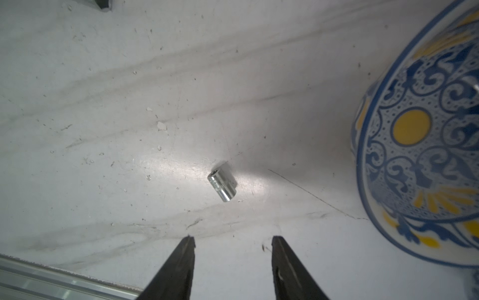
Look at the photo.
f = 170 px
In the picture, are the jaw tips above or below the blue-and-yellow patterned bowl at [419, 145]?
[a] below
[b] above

[a] below

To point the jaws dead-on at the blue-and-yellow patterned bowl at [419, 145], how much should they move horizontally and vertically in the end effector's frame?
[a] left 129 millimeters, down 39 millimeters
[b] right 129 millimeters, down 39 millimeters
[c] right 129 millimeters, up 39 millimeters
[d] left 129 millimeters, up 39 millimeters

[c] right 129 millimeters, up 39 millimeters

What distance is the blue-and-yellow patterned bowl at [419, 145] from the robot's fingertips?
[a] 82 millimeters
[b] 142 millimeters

[b] 142 millimeters

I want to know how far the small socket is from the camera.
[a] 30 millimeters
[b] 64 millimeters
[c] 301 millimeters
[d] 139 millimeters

[d] 139 millimeters

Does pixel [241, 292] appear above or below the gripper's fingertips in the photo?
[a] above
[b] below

[b] below

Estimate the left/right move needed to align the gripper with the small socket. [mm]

Left 10 millimeters.

